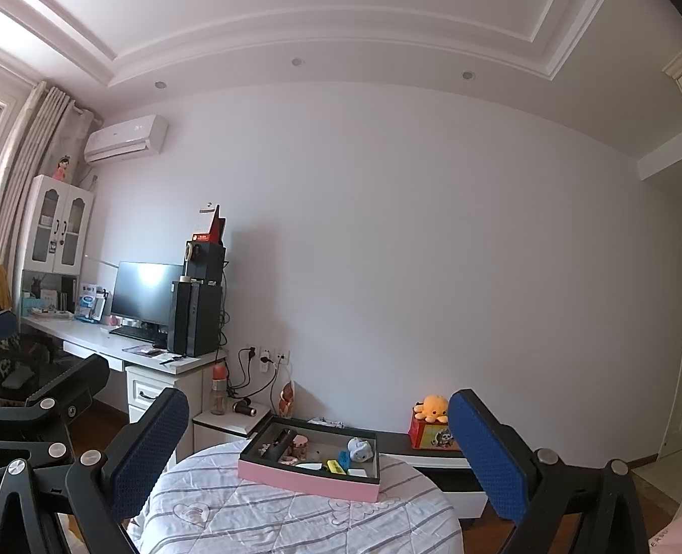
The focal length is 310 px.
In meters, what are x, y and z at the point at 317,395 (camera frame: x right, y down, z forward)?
(-0.124, 0.644, 1.608)

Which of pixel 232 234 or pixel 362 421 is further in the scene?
pixel 232 234

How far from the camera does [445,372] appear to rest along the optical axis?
1579 millimetres

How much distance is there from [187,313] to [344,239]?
2.991 feet

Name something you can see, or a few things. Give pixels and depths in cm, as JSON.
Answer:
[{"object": "quilt", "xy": [302, 537], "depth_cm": 35.0}, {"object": "orange plush", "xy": [433, 408], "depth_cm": 138.2}, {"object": "box", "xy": [307, 482], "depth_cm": 48.8}]

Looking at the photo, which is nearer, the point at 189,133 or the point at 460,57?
the point at 460,57

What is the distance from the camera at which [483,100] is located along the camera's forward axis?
176.3cm

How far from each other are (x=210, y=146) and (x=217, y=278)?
0.97 m

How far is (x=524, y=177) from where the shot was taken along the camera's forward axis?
1.69 metres

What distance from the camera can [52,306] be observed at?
5.244 feet

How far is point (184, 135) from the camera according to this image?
1.89 m

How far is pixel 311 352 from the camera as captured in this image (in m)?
1.64

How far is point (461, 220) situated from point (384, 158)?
0.57 m

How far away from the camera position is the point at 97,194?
75.03 inches

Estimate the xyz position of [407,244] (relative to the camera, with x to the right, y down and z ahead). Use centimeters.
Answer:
(36.6, -17.9, 168.0)

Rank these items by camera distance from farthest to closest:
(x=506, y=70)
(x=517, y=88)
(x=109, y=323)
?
1. (x=109, y=323)
2. (x=517, y=88)
3. (x=506, y=70)

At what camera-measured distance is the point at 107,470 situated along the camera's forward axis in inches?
2.08

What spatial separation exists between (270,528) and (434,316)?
1416 millimetres
